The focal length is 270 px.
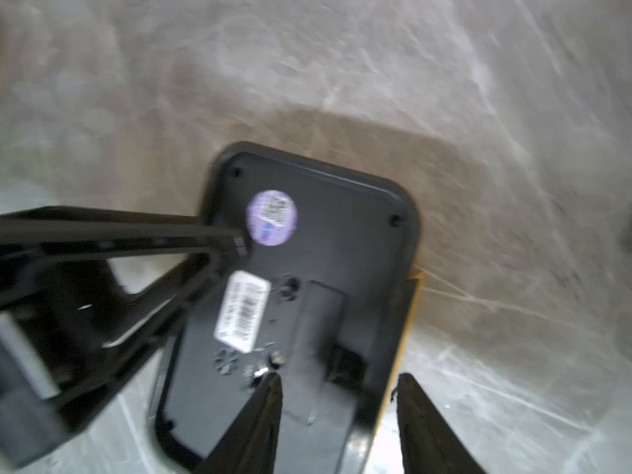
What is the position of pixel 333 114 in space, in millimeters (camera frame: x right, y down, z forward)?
(11, -65, 151)

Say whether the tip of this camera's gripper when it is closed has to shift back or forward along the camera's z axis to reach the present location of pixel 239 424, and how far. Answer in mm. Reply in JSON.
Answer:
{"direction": "back", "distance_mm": 23}

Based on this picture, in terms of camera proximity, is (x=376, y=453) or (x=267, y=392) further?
(x=376, y=453)

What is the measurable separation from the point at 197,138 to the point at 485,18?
17.6cm

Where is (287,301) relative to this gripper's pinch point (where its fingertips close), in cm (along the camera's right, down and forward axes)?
(-2.0, -2.4, 2.3)

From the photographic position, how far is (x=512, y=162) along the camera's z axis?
4.73 inches

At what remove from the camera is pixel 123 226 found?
0.100m

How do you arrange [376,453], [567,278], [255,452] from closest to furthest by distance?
[255,452], [567,278], [376,453]

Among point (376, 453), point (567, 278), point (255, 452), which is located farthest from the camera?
point (376, 453)

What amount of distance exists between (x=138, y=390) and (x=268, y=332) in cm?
13.8

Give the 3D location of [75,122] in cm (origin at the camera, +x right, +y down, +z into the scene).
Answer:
(-18.4, -8.2, 22.1)

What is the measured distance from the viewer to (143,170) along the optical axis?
0.197m

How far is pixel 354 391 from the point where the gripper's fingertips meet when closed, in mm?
17

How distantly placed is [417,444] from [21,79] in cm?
36.9

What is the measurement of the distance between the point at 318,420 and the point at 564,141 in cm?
15.9

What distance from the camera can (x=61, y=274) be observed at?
0.300 feet

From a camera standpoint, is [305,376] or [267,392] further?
[305,376]

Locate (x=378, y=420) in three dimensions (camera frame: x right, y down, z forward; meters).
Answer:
(0.025, 0.067, 0.103)

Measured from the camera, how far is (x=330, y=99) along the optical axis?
15.1 cm

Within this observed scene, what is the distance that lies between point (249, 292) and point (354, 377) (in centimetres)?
5.7

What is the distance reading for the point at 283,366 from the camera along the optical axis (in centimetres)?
11.8

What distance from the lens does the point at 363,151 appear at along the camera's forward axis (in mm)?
145

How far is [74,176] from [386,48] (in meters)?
0.242

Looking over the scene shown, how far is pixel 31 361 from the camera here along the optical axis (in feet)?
0.273

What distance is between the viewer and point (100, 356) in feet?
0.320

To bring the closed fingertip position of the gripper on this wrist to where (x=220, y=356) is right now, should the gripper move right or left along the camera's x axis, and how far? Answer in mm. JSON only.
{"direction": "left", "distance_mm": 53}

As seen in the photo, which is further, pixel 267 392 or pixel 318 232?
pixel 318 232
